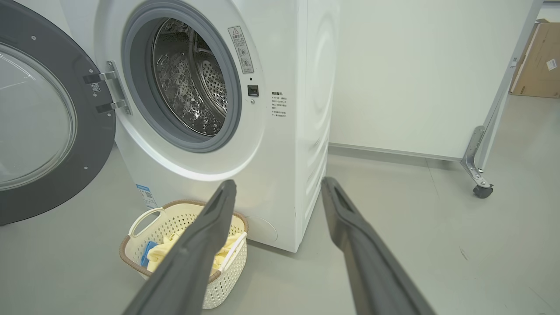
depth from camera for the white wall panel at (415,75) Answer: roughly 33.0 inches
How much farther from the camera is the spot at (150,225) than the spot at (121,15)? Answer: roughly 5.5 inches
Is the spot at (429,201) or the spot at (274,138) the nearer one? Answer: the spot at (274,138)
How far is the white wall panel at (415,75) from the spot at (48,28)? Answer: roughly 42.6 inches
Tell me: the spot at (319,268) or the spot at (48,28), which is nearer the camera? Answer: the spot at (48,28)
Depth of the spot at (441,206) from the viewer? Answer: roughly 30.2 inches
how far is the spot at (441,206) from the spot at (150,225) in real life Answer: roughly 37.2 inches
